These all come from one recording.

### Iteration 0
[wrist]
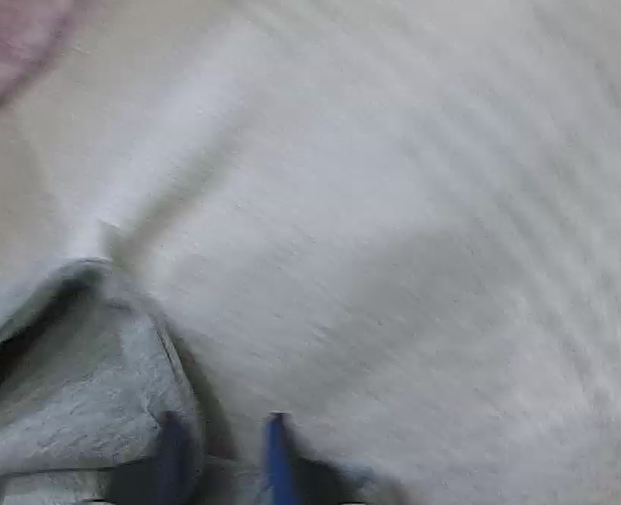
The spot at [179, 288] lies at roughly 13.8 cm from the camera.
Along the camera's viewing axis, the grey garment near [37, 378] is 11.6 cm out.
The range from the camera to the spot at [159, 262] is 14.4 cm.

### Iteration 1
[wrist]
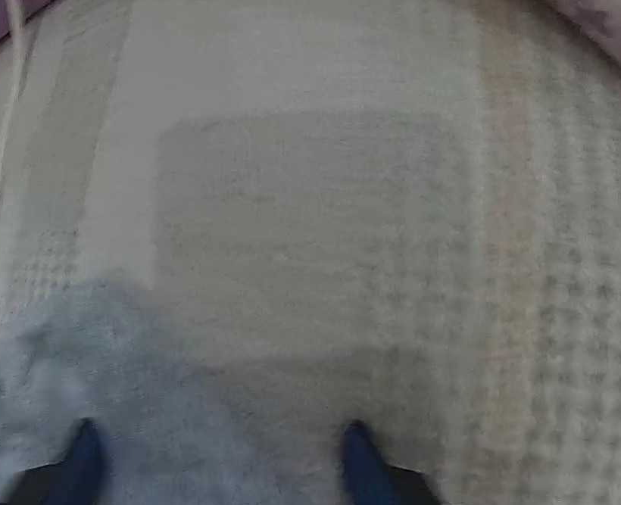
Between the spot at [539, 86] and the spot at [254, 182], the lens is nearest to the spot at [539, 86].

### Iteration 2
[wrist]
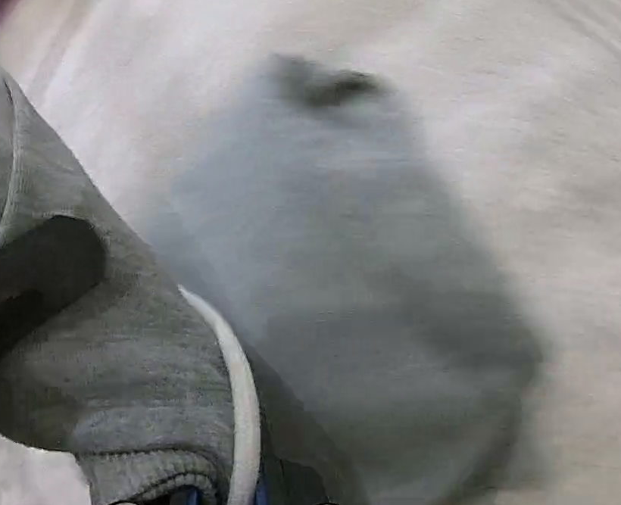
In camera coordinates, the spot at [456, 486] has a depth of 16.1 cm.
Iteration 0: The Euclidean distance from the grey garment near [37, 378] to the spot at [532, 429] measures 13.4 cm.
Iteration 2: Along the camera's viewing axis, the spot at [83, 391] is 8.5 cm out.
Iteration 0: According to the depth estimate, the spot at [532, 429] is 9.1 cm from the camera.
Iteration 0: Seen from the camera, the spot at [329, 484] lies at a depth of 8.7 cm.
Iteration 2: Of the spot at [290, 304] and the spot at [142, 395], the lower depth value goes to the spot at [142, 395].
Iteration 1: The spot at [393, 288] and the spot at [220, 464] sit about 7.4 cm from each other.
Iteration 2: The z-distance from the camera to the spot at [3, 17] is 53.3 cm.
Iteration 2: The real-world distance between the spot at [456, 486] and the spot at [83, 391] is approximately 14.5 cm.
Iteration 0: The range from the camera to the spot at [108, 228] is 15.7 cm.
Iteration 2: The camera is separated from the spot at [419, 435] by 17.0 cm.
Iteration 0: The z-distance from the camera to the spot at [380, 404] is 10.7 cm.
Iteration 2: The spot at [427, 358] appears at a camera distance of 17.8 cm.
